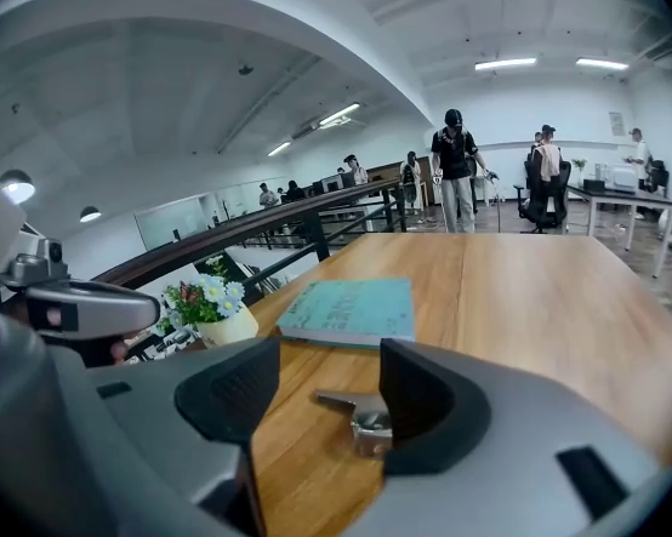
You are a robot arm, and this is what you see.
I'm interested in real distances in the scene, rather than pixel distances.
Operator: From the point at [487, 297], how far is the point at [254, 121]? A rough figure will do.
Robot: 5.4 metres
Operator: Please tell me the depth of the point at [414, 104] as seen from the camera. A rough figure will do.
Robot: 2.0 metres
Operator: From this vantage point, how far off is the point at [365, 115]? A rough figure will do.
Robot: 4.0 metres
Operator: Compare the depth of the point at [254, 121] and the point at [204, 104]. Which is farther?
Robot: The point at [254, 121]
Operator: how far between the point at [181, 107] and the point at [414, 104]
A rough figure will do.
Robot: 4.1 metres
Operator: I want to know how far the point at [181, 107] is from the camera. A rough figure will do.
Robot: 1.9 metres
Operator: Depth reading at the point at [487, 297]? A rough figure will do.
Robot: 0.3 metres
